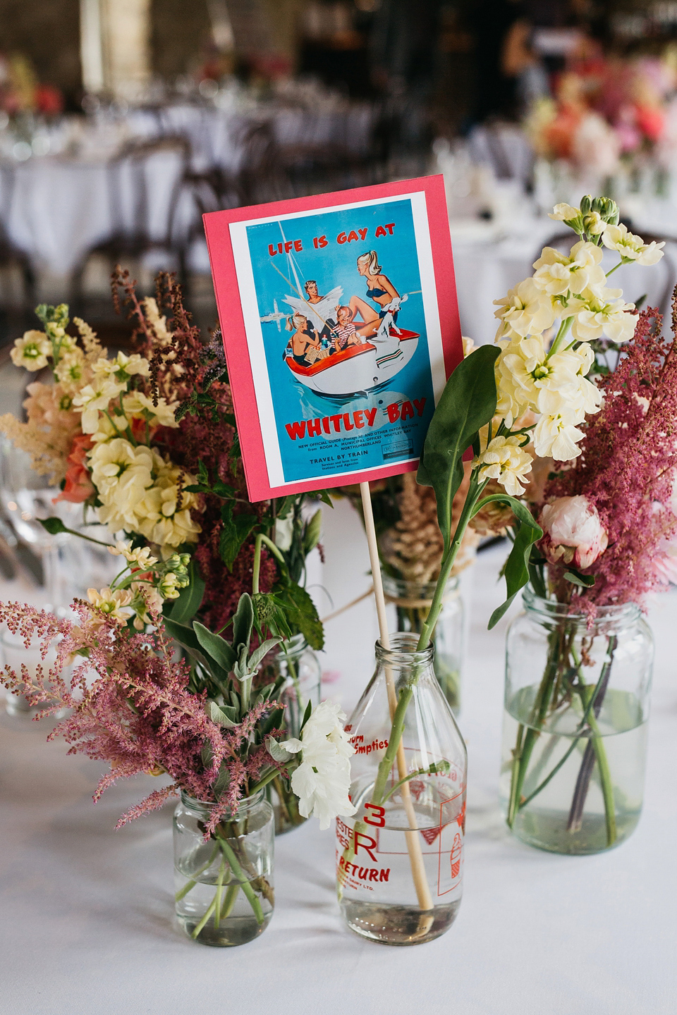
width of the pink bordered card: 136mm.
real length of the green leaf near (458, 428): 113mm.
